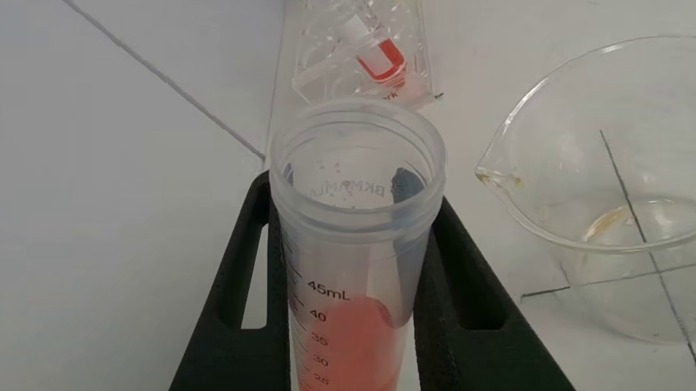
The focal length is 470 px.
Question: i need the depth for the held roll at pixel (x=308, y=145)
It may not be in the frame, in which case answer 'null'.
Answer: null

Question: Report the depth value at point (x=171, y=292).
Answer: Looks like 32.7 centimetres.

Question: What is the direct line distance between point (x=632, y=203) and point (x=331, y=337)?
Answer: The distance is about 20.9 centimetres.

Question: Where in the image do you see a tube, and how far from the camera (in cm)? It may not be in the frame, in which case answer 'null'.
Answer: (x=355, y=271), 9.6 centimetres

